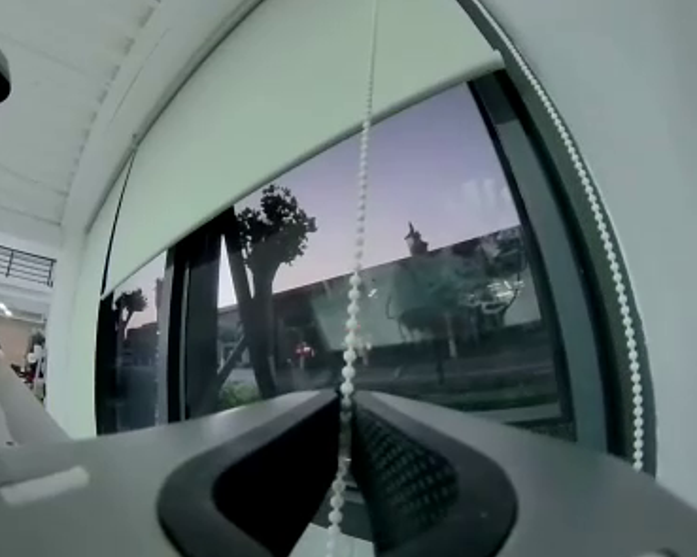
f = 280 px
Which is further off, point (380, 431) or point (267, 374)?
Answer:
point (267, 374)
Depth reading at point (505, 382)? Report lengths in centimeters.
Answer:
32.0
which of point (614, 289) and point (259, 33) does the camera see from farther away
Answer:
point (259, 33)
